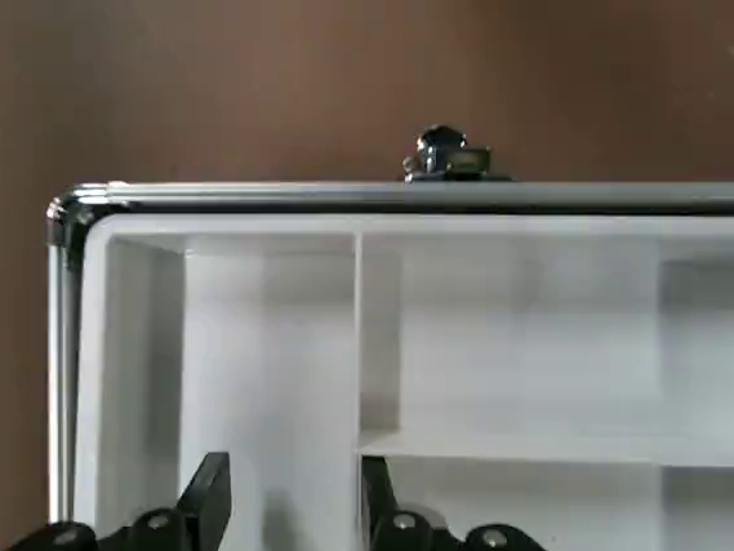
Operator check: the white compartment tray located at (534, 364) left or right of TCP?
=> right
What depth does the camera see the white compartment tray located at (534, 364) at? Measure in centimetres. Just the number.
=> 17.8
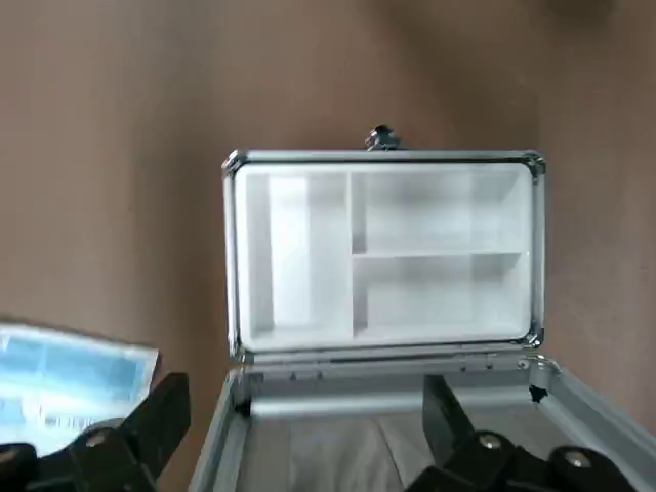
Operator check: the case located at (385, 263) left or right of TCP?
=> right
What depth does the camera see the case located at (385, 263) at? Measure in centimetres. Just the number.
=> 34.4
